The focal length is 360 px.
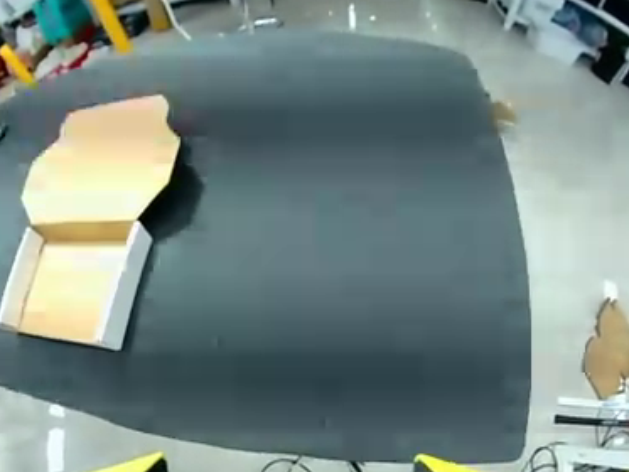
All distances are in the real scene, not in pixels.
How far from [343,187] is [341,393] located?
0.778ft

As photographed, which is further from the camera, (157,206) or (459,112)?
(459,112)

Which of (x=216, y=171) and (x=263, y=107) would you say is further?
(x=263, y=107)

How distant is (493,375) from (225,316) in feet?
0.963

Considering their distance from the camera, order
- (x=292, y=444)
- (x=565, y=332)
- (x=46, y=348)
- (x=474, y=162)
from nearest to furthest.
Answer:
1. (x=292, y=444)
2. (x=46, y=348)
3. (x=474, y=162)
4. (x=565, y=332)

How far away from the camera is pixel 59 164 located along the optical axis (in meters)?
0.397

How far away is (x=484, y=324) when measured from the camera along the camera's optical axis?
346 mm

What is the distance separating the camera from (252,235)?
0.397m

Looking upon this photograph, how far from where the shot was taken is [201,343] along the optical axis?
33.8 centimetres

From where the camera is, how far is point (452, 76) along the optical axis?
1.816 feet

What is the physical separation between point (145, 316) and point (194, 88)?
0.389 meters

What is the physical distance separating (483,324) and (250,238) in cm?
27.5

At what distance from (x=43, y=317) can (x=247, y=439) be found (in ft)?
1.029

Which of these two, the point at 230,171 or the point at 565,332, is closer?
the point at 230,171

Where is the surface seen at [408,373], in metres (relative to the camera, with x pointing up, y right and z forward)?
(-0.132, 0.096, 0.323)

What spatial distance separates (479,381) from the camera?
0.317m

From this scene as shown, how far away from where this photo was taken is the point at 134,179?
37.7 cm

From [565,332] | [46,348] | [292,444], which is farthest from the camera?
[565,332]

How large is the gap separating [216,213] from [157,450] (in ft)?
3.066

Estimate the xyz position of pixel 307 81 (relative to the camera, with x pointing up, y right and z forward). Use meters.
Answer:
(0.251, -0.006, 0.532)

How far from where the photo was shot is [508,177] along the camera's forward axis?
446 millimetres

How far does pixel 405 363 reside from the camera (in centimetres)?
32.8

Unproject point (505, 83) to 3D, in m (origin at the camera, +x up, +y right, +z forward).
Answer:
(0.988, 1.126, 1.772)
